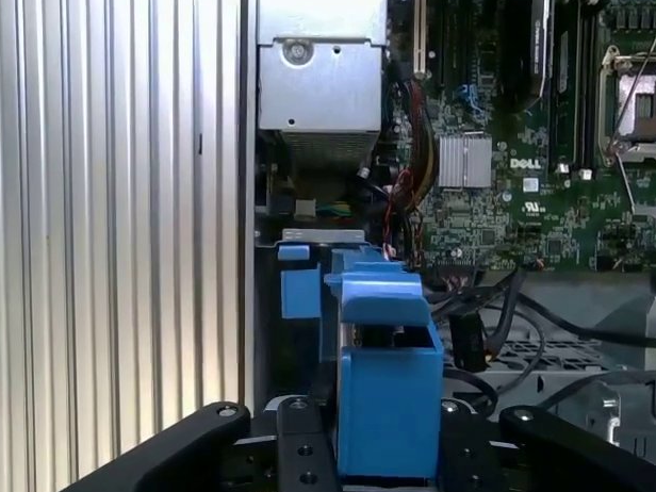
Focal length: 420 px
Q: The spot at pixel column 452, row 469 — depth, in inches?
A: Approximately 3.4in.
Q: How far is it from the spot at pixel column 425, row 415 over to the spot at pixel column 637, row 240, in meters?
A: ~0.364m
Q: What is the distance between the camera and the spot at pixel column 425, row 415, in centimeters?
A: Its depth is about 10.2cm.
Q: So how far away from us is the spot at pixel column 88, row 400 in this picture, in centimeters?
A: About 37.0cm.
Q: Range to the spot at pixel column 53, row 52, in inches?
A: Looks like 14.5in.
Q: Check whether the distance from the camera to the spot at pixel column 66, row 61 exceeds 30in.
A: No.
